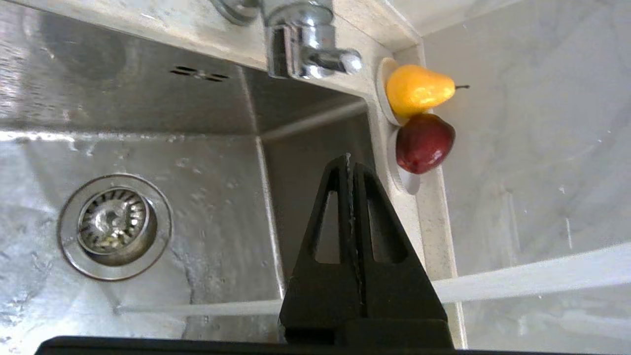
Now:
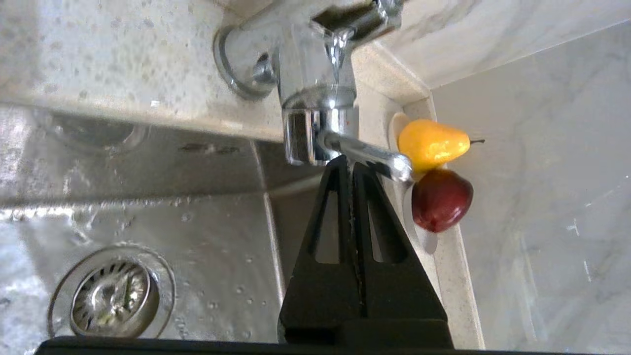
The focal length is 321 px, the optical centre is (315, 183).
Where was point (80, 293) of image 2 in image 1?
[85, 215]
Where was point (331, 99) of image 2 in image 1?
[309, 17]
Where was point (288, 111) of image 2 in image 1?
[270, 28]
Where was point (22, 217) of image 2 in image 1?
[26, 139]
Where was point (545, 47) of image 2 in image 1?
out of view
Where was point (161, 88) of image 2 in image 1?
[151, 1]
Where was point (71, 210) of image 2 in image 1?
[70, 137]
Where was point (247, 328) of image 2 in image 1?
[237, 257]
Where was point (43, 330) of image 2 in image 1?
[53, 243]
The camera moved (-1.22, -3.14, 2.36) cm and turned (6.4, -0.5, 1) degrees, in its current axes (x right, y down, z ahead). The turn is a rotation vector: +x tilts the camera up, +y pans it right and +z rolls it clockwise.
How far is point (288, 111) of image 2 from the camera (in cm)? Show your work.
In image 1: (270, 28)
Lens distortion: small
With the camera's turn undone = (270, 28) rotated by (-6.4, 0.5, -1) degrees = (273, 71)
Shift in y = 71 - 111 = -40 px
Pixels from centre = 71 - 183 = -112 px
Depth = (focal length * move down - pixels from centre * move ahead) / shift = (321 * (-3.14) - (-112) * 2.36) / (-40) = (-1007.94 - (-264.32)) / (-40) = -743.62 / (-40) = 18.6 cm
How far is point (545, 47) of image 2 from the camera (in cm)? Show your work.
In image 1: out of view, so can't triangulate
Estimated depth: about 42.4 cm
